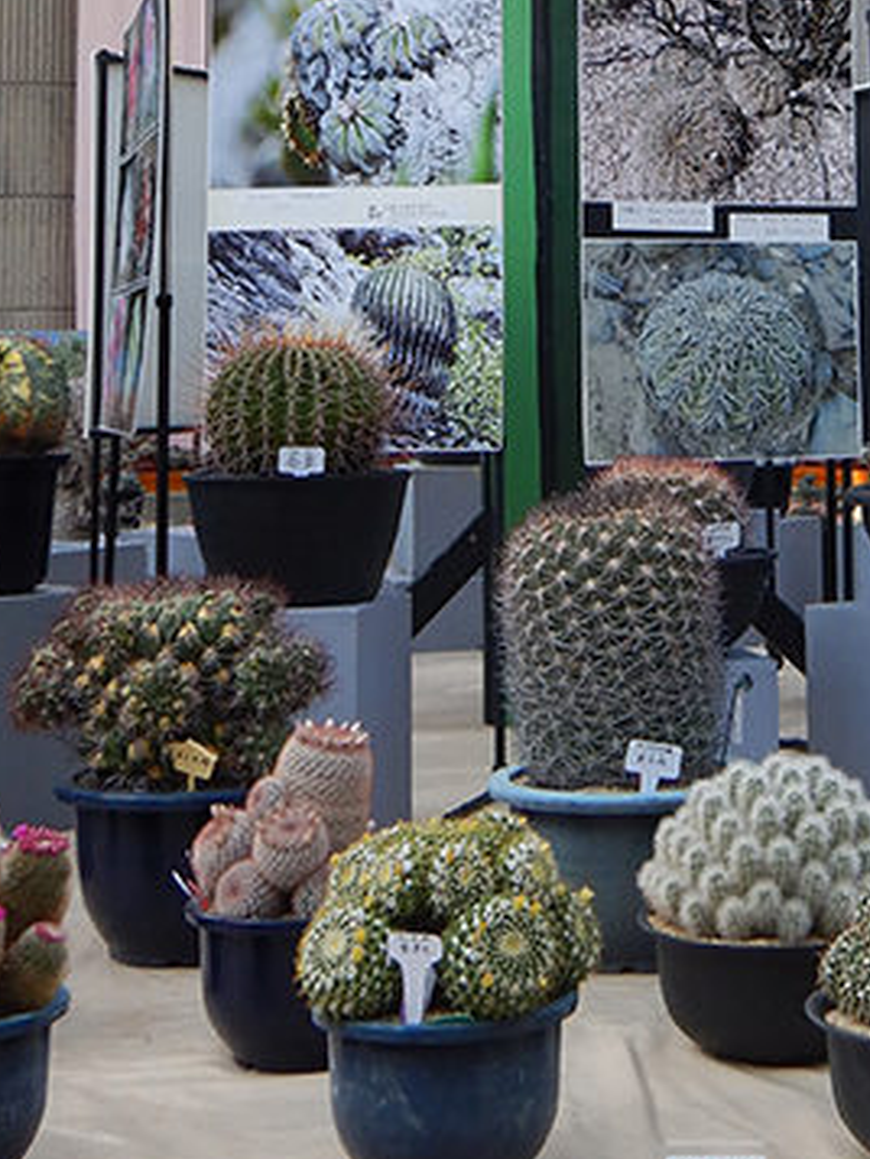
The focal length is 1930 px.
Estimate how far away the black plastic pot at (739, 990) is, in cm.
278.9
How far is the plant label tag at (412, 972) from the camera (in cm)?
230.5
